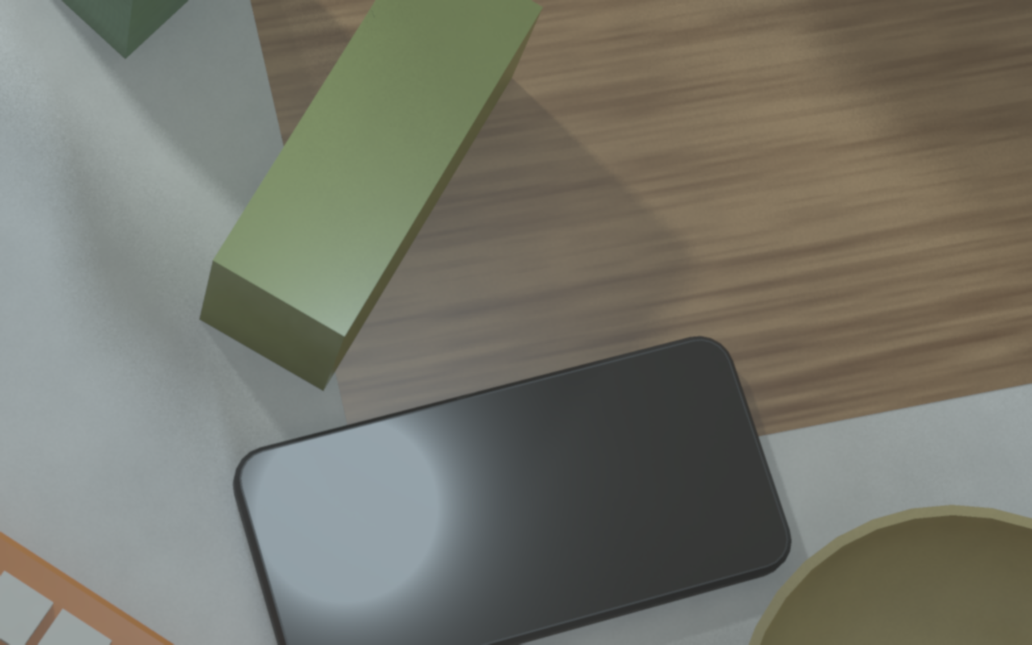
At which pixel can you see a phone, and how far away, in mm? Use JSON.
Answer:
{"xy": [517, 506], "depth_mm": 890}

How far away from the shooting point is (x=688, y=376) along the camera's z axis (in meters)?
0.91

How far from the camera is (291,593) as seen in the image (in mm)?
871

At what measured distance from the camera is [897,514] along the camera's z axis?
87.4 centimetres

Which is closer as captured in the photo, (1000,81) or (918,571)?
(918,571)

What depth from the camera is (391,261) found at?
0.86m

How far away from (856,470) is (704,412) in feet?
0.16

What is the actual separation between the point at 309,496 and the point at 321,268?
0.229ft

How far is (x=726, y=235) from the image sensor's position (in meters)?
0.93

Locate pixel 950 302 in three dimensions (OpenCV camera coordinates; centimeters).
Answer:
(13.0, -0.6, 93.9)

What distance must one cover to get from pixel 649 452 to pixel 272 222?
132 millimetres

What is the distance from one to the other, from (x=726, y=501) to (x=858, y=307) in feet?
0.25

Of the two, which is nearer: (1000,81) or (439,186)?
(439,186)

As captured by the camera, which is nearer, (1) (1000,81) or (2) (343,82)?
(2) (343,82)

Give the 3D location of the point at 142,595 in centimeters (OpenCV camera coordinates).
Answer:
(-10.4, 7.6, 87.3)

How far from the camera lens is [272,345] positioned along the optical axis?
2.906 ft

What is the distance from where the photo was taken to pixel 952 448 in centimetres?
92.6

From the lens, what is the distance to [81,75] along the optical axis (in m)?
0.92
